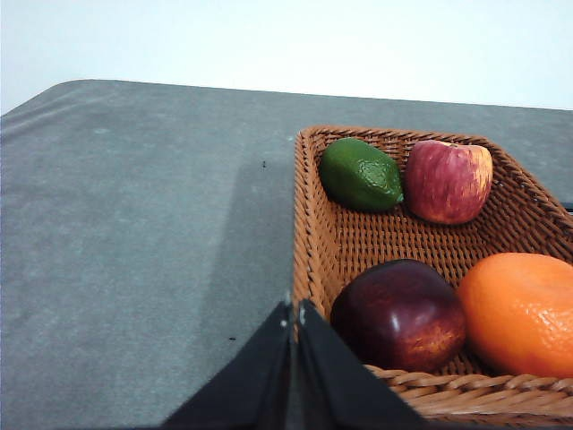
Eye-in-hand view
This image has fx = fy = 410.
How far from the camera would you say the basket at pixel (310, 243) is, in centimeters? Somewhere near 23.8 cm.
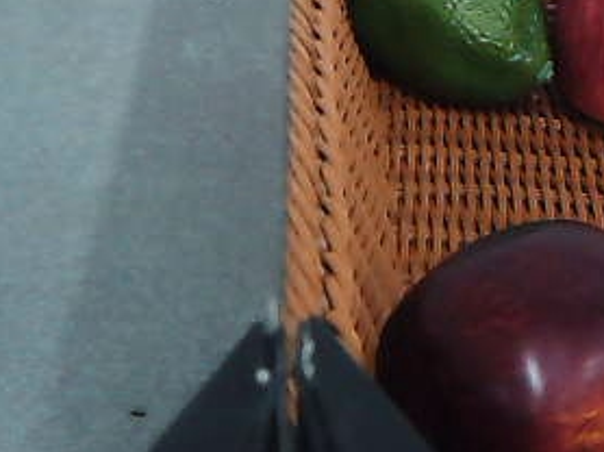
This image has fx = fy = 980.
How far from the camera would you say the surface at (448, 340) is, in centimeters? Somewhere near 20.9 cm.
